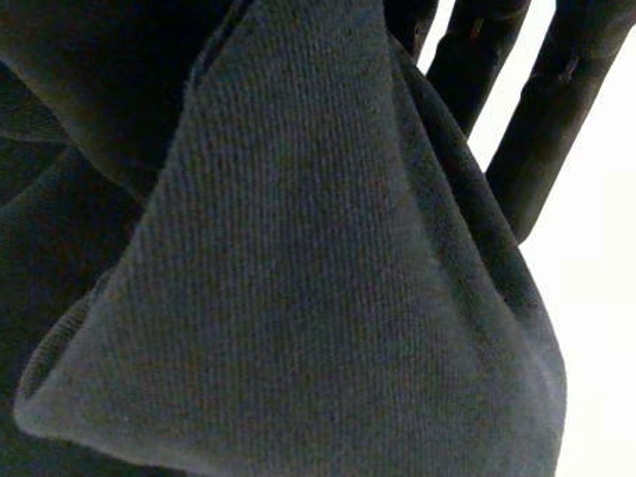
[INFO] depth reading for the point at x=635, y=465: 459mm
[INFO] depth at the point at x=471, y=91: 133mm
[INFO] lens-to-point at x=569, y=88 distance: 116mm
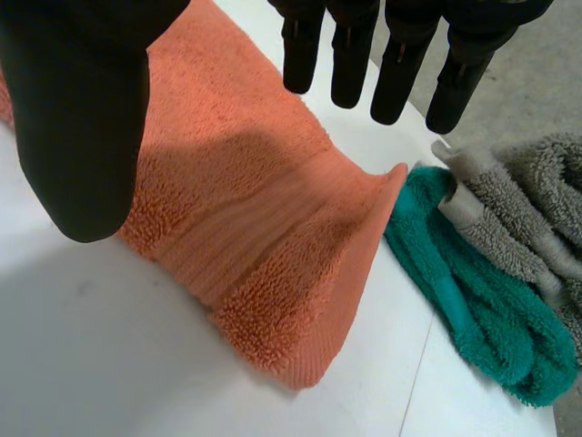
[INFO] depth reading for the point at x=485, y=373: 243mm
[INFO] depth at the point at x=118, y=323: 121mm
[INFO] lens-to-point at x=321, y=43 distance: 466mm
